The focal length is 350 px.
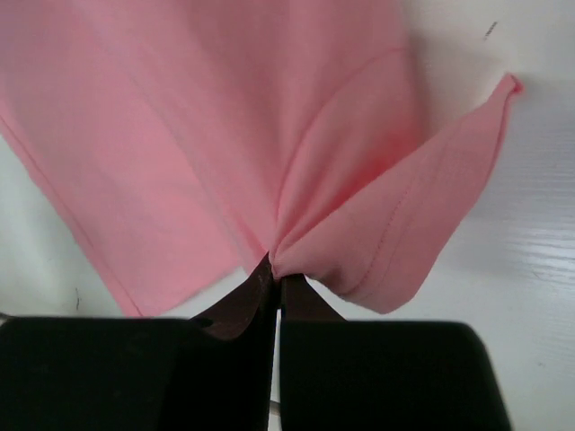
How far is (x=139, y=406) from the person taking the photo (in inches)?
1.14

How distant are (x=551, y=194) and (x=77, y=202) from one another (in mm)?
453

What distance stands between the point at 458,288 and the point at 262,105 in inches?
7.72

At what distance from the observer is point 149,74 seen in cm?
28.9

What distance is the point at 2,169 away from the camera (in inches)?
17.65

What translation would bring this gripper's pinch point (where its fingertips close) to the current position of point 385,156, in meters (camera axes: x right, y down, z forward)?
(0.064, -0.055, 0.077)

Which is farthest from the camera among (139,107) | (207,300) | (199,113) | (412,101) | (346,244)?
(207,300)

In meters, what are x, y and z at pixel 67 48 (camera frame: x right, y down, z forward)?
(-0.214, -0.155, 0.327)

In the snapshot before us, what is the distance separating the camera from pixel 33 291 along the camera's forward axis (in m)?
0.526

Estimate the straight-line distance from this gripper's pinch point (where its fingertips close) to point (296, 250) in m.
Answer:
0.016

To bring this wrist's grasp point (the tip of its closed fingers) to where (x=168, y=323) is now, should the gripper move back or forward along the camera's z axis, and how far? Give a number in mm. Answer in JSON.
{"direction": "back", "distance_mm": 115}

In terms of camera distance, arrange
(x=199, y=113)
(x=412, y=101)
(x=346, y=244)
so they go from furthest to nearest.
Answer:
(x=199, y=113)
(x=412, y=101)
(x=346, y=244)

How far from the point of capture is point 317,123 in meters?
0.235

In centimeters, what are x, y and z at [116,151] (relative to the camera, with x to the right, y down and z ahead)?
(-17.9, -6.1, 34.9)

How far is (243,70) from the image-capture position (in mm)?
254

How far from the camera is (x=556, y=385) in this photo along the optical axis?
0.251 m

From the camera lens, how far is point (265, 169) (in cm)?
27.2

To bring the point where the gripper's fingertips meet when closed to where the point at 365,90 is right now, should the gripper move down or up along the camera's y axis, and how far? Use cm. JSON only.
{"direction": "up", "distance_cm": 9.7}

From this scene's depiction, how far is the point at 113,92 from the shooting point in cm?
32.4

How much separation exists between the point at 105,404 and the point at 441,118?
234mm

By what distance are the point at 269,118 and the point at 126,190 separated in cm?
19.4

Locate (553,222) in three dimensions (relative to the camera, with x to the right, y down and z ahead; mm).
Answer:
(161, 6, 217)

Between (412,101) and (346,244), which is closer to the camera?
(346,244)

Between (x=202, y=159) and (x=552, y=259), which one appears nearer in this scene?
(x=552, y=259)

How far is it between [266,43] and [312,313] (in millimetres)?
212

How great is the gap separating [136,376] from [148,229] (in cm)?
36.8

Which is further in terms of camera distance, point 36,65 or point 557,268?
point 36,65
